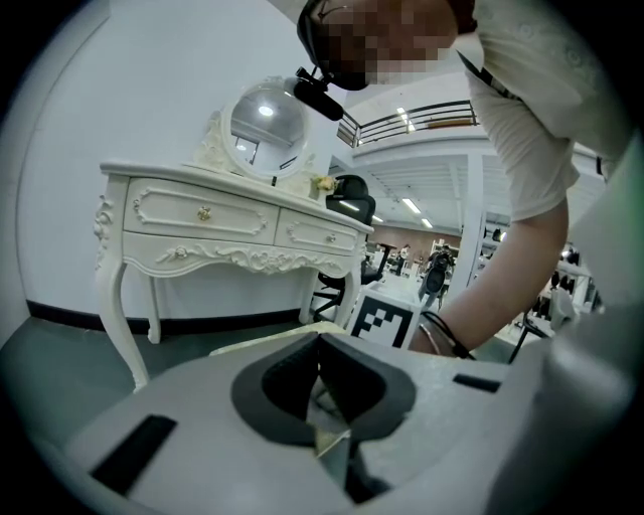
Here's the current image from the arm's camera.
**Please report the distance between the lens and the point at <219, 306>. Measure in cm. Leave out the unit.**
75

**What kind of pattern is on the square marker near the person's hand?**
It has a blocky black-and-white pattern, like a printed code.

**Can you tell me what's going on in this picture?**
A person wearing a headset leans in beside a gripper, with an ornate white dressing table and round mirror against the wall and a large, bright indoor space behind.

